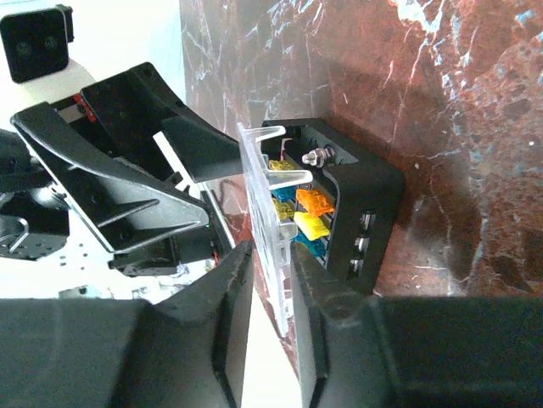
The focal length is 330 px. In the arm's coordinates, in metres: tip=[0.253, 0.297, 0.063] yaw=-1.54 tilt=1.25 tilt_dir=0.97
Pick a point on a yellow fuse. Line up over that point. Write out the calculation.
Yellow fuse: pixel (310, 224)
Spot straight below the gripper: (315, 238)
Gap right in the picture: about -0.002 m
Gap up in the picture: about 0.007 m
Picture right, in the arm's axes = (cos(yaw), sin(yaw)) = (cos(-1.54), sin(-1.54)) = (0.031, -1.000)
Picture up, in the arm's axes = (-sin(yaw), cos(yaw)) = (1.000, 0.031)
Move = gap right * picture right + gap up * picture up = -0.002 * (0.031, -1.000) + 0.007 * (1.000, 0.031) = (0.007, 0.002) m
New position = tip + move = (0.253, 0.297) + (0.007, 0.002) = (0.260, 0.299) m
Distance to move = sqrt(0.007^2 + 0.002^2) = 0.007 m
Lined up already (within 0.02 m)? 0.007 < 0.02, so yes
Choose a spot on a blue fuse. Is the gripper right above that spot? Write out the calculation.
Blue fuse: pixel (321, 251)
Spot straight below the gripper: (315, 238)
Gap right in the picture: about 0.000 m
Gap up in the picture: about -0.007 m
Picture right, in the arm's axes = (cos(yaw), sin(yaw)) = (cos(-1.54), sin(-1.54)) = (0.031, -1.000)
Picture up, in the arm's axes = (-sin(yaw), cos(yaw)) = (1.000, 0.031)
Move = gap right * picture right + gap up * picture up = 0.000 * (0.031, -1.000) + (-0.007) * (1.000, 0.031) = (-0.007, 0.000) m
New position = tip + move = (0.253, 0.297) + (-0.007, 0.000) = (0.246, 0.297) m
Distance to move = sqrt((-0.007)^2 + 0.000^2) = 0.007 m
Lined up (within 0.02 m)? 0.007 < 0.02, so yes
